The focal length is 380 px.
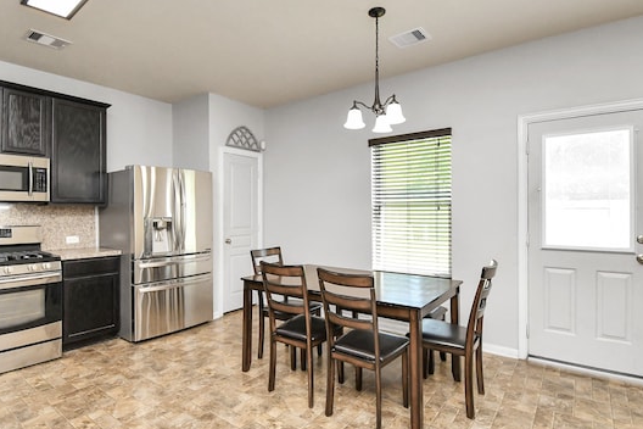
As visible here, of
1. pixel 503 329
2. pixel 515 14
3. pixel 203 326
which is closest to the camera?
pixel 515 14

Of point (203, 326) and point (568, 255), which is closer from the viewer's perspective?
point (568, 255)

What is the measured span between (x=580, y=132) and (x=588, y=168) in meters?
0.31

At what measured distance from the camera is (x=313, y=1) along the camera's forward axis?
2637mm

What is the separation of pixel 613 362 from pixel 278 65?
388 cm

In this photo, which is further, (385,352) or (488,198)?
(488,198)

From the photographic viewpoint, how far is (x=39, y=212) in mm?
3873

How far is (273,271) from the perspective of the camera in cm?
274

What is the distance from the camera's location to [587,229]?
3.20 metres

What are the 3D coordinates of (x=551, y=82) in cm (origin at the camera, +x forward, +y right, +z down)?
(329, 196, -113)

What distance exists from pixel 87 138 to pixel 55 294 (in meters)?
1.60

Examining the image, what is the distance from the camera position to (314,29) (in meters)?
3.05

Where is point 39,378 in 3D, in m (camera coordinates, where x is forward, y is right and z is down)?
(3.03, -2.26, 1.31)

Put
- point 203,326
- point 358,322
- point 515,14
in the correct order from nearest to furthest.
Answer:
point 358,322 → point 515,14 → point 203,326

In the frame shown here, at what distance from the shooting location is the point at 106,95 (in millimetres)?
4376

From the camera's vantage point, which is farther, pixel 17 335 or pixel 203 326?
pixel 203 326

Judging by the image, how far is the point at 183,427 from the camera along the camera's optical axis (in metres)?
2.39

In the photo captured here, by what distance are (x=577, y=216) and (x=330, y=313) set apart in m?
2.28

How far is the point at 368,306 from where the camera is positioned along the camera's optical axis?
7.57 ft

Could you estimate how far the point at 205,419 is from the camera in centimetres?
248

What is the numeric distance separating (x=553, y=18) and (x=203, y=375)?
3939mm

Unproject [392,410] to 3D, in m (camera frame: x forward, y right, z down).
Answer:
(2.62, 0.47, 1.30)

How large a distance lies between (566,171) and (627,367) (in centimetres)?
158
